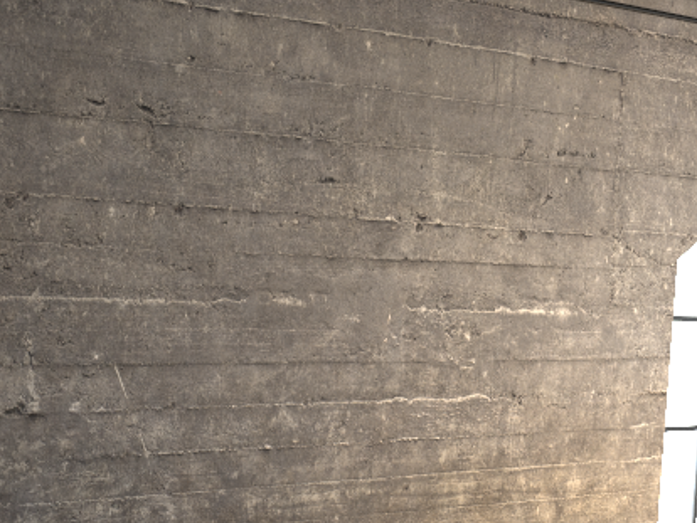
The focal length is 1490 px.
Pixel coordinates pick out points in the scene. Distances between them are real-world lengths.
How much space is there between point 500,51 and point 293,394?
1.45 metres

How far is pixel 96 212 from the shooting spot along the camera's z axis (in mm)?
4203

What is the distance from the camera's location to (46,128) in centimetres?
407

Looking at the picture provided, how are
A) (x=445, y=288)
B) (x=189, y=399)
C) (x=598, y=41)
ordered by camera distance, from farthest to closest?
(x=598, y=41) > (x=445, y=288) > (x=189, y=399)

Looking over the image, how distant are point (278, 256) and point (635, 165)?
1.75m

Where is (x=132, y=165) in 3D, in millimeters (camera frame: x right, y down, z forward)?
(-626, -279, 4273)

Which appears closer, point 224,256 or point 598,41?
point 224,256

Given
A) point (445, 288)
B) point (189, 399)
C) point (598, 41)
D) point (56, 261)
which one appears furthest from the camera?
point (598, 41)

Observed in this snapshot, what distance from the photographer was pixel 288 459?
4751 millimetres

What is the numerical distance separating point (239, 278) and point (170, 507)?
2.39 feet

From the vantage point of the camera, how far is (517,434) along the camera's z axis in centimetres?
546

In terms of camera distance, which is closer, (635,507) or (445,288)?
(445,288)

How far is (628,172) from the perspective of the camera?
578 centimetres

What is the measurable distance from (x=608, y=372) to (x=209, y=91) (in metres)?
2.14

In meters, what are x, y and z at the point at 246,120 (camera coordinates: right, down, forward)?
(-0.31, -0.43, 4.54)

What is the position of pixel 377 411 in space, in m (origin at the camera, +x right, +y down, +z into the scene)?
(0.09, 0.50, 4.99)

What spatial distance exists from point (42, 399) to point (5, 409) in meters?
0.12

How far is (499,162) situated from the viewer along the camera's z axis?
5.30 meters

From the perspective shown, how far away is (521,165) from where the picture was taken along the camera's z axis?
17.6 ft

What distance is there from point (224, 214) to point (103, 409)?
0.71 meters

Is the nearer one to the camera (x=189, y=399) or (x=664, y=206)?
(x=189, y=399)

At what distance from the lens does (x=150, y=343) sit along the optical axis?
14.3 feet

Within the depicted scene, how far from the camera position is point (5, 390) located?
4043mm
